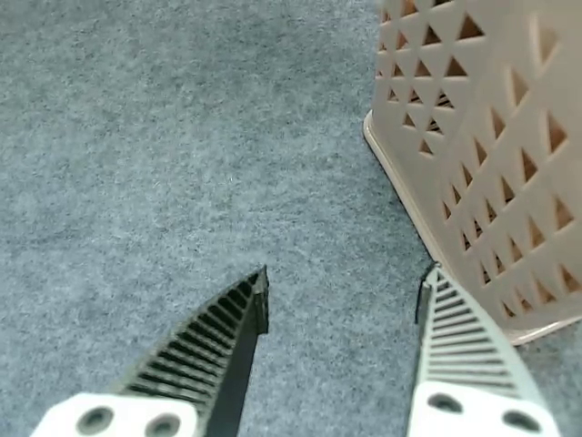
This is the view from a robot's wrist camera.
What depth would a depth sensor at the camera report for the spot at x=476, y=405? 7.0 cm, roughly.
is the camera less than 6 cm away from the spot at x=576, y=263 No.
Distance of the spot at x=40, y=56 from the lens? Its depth is about 28.9 cm.
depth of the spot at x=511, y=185 12.0 cm or so.
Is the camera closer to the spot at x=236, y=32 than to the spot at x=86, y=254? No.
